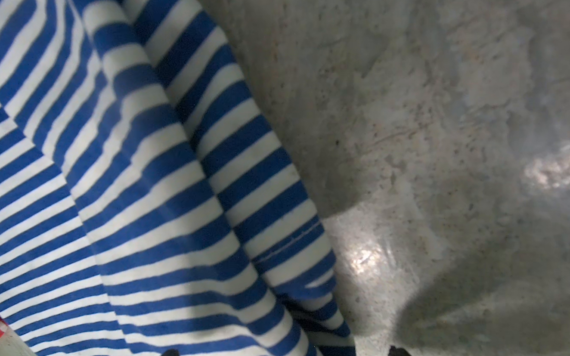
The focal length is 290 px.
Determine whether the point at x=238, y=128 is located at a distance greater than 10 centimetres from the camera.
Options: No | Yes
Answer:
No
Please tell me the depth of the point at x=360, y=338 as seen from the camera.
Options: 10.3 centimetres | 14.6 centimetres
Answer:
10.3 centimetres
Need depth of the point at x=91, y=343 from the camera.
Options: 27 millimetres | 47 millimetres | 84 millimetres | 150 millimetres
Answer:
150 millimetres
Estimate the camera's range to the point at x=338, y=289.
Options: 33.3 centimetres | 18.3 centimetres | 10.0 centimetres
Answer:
10.0 centimetres
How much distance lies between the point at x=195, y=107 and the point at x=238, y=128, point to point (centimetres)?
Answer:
1.3 centimetres
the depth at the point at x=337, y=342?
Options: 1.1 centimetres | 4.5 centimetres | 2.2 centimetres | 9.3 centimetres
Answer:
9.3 centimetres
